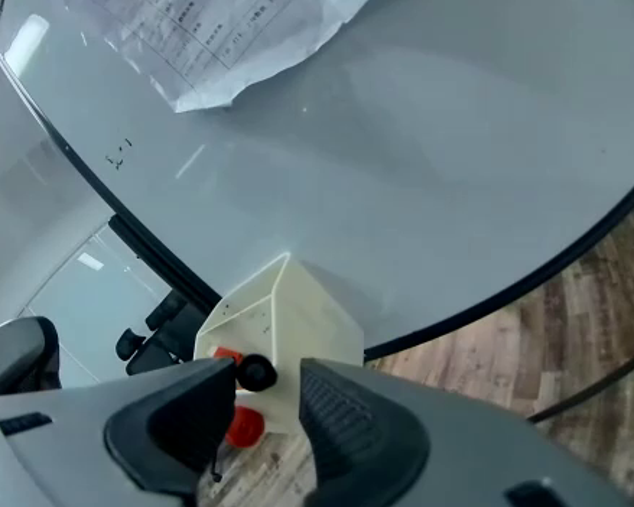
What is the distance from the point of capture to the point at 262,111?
4.90 inches

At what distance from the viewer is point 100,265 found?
1.613 m

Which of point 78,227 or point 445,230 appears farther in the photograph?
point 78,227

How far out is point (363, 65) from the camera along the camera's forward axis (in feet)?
0.341

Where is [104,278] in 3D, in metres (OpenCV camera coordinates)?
(-2.223, 0.272, 1.621)

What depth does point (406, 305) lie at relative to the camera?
7.54 inches

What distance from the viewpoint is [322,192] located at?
15.0 cm

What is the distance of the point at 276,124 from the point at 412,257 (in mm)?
135

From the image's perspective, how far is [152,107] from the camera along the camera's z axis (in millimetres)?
124

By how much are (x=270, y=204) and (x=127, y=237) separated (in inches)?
7.32

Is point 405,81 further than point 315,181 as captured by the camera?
No

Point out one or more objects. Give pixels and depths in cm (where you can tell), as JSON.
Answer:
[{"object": "white tray", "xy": [280, 302]}, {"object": "whiteboard", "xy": [448, 107], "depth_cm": 10.9}]

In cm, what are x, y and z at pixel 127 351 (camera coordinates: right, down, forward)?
(-147.7, 81.9, 124.2)

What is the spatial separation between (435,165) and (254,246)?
0.485 ft

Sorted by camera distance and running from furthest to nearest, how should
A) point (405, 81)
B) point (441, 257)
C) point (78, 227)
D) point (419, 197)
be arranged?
point (78, 227)
point (441, 257)
point (419, 197)
point (405, 81)

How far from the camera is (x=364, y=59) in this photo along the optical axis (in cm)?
10.2

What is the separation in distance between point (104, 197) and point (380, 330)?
0.347 meters

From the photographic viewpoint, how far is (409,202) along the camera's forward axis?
0.144 meters
